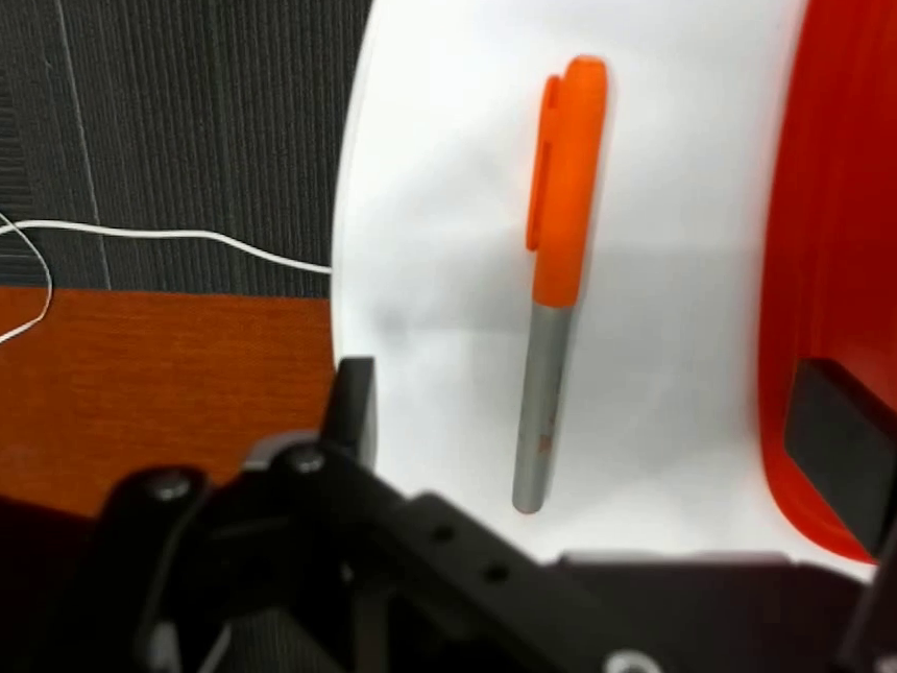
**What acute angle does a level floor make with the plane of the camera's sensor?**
29°

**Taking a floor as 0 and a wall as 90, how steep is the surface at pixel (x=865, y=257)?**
4°

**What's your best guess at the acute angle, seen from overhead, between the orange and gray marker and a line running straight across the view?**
87°

